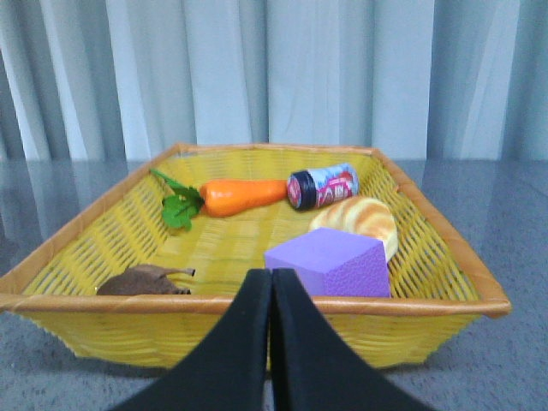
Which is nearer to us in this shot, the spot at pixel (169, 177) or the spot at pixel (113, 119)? the spot at pixel (169, 177)
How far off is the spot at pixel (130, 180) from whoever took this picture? Maybe 41.6 centimetres.
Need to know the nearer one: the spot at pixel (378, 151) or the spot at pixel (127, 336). Closer: the spot at pixel (127, 336)
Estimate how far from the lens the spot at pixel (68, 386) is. That's 26.5 centimetres.
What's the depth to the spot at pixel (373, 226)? Somewhere near 35.8 centimetres.
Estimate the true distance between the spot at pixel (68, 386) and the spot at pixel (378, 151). Just about 43.7 centimetres.
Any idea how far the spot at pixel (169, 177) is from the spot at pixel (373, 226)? Estimated: 22.6 centimetres.
